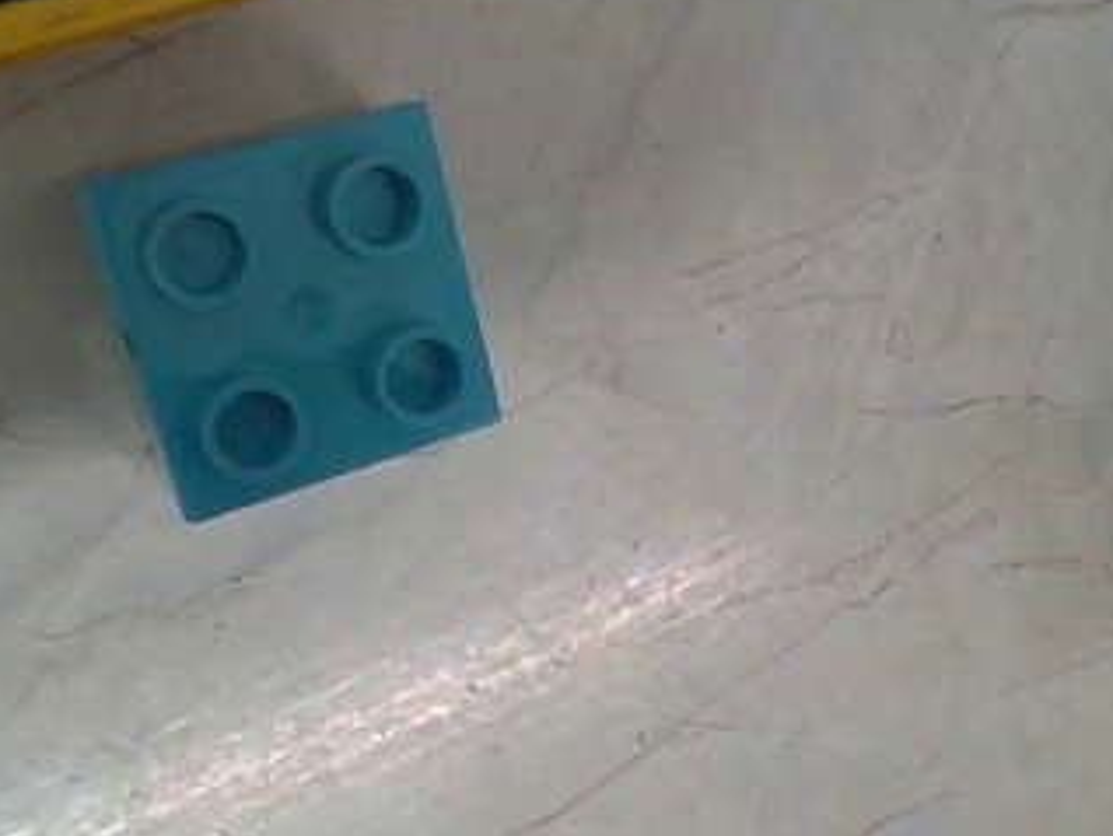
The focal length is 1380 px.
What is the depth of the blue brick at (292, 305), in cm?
12.3
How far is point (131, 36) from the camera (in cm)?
13.1
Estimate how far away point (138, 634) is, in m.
0.143
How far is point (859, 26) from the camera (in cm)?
16.5
